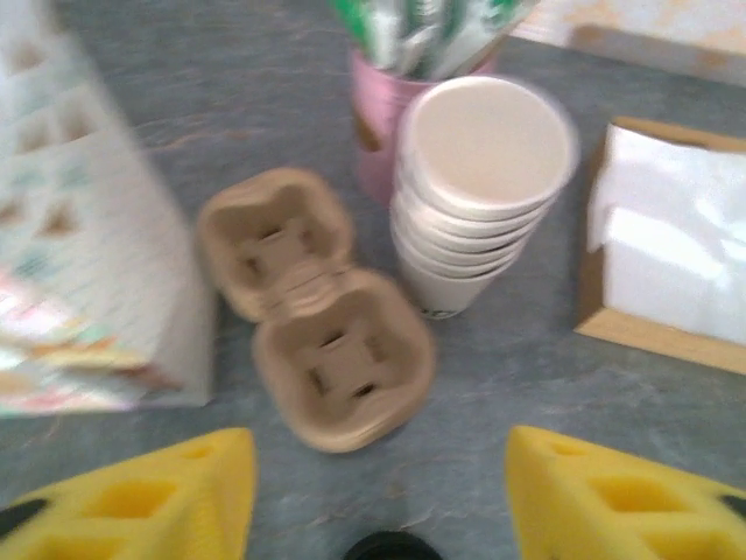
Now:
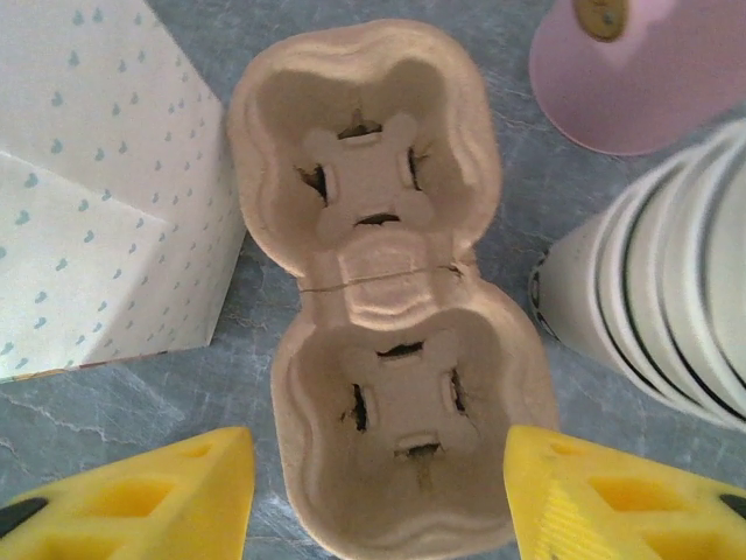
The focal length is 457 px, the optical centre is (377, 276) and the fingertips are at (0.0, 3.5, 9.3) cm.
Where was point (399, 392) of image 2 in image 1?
[339, 363]
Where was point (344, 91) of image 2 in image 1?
[255, 211]
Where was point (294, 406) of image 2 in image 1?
[276, 365]
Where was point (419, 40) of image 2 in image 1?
[287, 175]
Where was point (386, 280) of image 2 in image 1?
[304, 284]
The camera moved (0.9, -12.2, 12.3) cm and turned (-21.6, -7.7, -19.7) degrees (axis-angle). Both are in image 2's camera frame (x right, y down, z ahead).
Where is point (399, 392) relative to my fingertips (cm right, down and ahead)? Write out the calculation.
Match in image 1: (339, 363)
Lens distortion: small
Without the rotation = (339, 363) rotated by (21.6, 7.7, 19.7) degrees = (403, 184)
Shift in y = 184 − 392 = -208 px
Pixels from centre = 184 − 276 = -92 px
Depth = (focal length × move down − pixels from centre × move ahead) / shift = (457 × (-12.2) − (-92) × 12.3) / (-208) = (-5575.4 − (-1131.6)) / (-208) = -4443.8 / (-208) = 21.4 cm
Right of the camera = (x − centre x) × depth / focal length = (399 − 377) × 21.4 / 457 = 1.0 cm
Down from the camera = (y − centre y) × depth / focal length = (392 − 276) × 21.4 / 457 = 5.4 cm
Offset = (right, down, depth) − fingertips = (1.0, 5.4, 21.4) − (0.0, 3.5, 9.3) = (1.0, 1.9, 12.1) cm
Would closing now pinch that exact spot? no
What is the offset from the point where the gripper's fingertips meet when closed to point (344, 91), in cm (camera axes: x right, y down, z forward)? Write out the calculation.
Match in image 1: (255, 211)
Lens distortion: small
Without the rotation = (255, 211) rotated by (21.6, 7.7, 19.7) degrees = (370, -11)
Shift in y = -11 − 91 = -102 px
Pixels from centre = -11 − 276 = -287 px
Depth = (focal length × move down − pixels from centre × move ahead) / shift = (457 × (-12.2) − (-287) × 12.3) / (-102) = (-5575.4 − (-3530.1)) / (-102) = -2045.3 / (-102) = 20.1 cm
Right of the camera = (x − centre x) × depth / focal length = (344 − 377) × 20.1 / 457 = -1.5 cm
Down from the camera = (y − centre y) × depth / focal length = (91 − 276) × 20.1 / 457 = -8.1 cm
Offset = (right, down, depth) − fingertips = (-1.5, -8.1, 20.1) − (0.0, 3.5, 9.3) = (-1.5, -11.6, 10.8) cm
Would closing now pinch that exact spot? no
